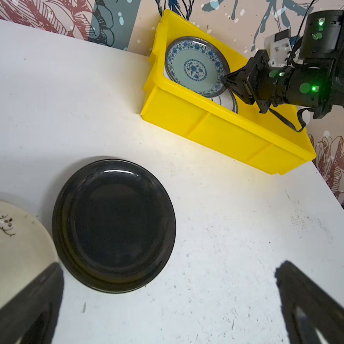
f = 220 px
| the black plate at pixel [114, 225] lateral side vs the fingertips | Left |
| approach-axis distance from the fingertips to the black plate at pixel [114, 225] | 14.1 centimeters |
